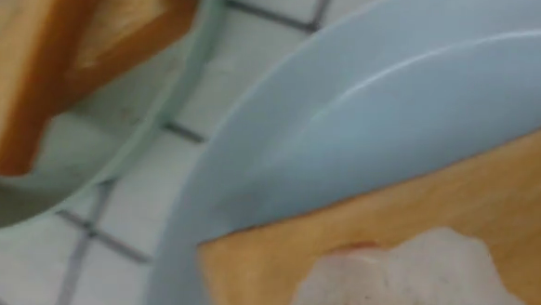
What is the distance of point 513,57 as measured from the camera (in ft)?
0.656

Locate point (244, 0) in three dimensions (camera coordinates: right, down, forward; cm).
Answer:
(-0.7, -4.4, 24.5)

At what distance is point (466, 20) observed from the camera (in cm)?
19.9

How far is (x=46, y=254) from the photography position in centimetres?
28.3

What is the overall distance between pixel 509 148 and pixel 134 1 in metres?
0.110

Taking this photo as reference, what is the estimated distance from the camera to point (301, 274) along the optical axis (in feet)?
0.675

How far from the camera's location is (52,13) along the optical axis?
0.766 ft

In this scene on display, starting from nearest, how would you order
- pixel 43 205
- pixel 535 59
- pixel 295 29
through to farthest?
1. pixel 535 59
2. pixel 295 29
3. pixel 43 205

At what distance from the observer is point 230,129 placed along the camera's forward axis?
0.215 m

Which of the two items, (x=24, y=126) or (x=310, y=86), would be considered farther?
(x=24, y=126)

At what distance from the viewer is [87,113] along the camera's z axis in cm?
26.3

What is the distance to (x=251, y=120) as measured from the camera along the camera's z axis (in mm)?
217

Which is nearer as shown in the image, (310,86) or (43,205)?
(310,86)

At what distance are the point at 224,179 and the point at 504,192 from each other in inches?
2.94

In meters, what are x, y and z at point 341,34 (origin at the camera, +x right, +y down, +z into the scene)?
(0.017, -0.028, 0.207)

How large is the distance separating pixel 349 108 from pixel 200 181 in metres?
0.043

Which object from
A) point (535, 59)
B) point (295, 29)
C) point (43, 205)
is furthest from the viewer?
point (43, 205)

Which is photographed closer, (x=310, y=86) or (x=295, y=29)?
(x=310, y=86)

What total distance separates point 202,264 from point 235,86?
0.051m

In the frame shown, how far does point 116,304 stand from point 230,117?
8.8cm

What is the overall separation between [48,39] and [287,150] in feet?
0.250

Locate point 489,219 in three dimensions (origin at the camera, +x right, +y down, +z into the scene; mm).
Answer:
(46, 14, 181)

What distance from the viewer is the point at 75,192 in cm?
25.2
